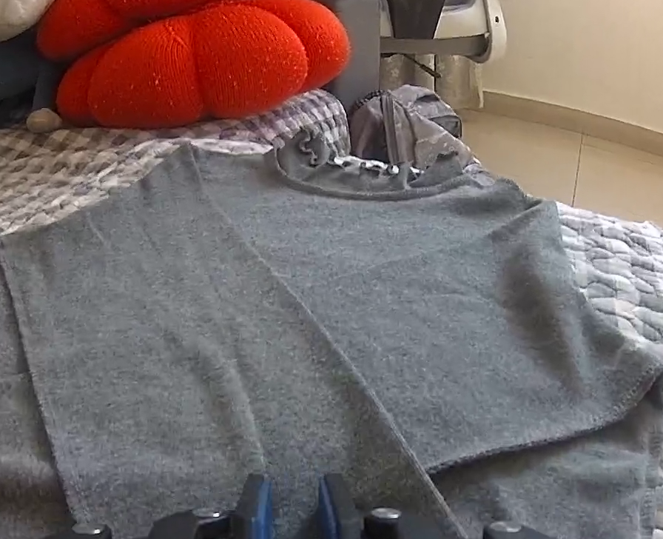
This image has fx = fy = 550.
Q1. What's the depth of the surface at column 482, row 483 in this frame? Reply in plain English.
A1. It's about 162 millimetres away.

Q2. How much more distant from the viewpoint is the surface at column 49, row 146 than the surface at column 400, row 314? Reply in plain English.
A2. 315 millimetres behind.

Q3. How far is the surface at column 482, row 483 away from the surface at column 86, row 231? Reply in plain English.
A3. 269 millimetres

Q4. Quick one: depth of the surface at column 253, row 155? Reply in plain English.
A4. It's 427 millimetres away.

